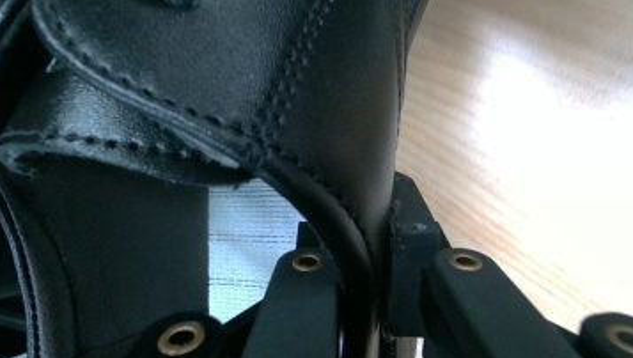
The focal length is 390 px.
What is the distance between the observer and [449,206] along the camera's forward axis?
0.209 meters

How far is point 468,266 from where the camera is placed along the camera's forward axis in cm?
7.1

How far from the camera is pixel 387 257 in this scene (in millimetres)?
82

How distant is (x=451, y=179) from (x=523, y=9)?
96 mm

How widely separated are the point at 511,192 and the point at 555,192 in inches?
0.79

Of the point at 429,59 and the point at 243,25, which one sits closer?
the point at 243,25

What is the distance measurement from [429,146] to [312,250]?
151mm

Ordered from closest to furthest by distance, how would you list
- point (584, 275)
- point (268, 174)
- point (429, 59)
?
1. point (268, 174)
2. point (584, 275)
3. point (429, 59)

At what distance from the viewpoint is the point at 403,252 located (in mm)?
79

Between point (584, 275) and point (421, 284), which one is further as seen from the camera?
point (584, 275)

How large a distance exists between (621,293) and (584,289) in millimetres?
15

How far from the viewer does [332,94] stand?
70 millimetres

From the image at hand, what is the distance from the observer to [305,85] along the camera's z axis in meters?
0.066

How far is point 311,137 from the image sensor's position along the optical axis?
0.066m

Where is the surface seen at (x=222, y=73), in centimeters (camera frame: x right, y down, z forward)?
(-1.5, -1.7, 6.1)

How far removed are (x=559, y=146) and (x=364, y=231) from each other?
16.0 centimetres

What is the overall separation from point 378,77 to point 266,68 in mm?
27

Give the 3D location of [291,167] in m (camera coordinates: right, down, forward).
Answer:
(-0.004, -0.002, 0.062)

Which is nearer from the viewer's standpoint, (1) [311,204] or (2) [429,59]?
(1) [311,204]

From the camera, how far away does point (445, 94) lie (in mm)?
212

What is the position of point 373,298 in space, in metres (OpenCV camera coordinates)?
(0.011, 0.024, 0.076)

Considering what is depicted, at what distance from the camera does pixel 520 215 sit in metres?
0.193

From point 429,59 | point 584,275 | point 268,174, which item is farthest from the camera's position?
point 429,59
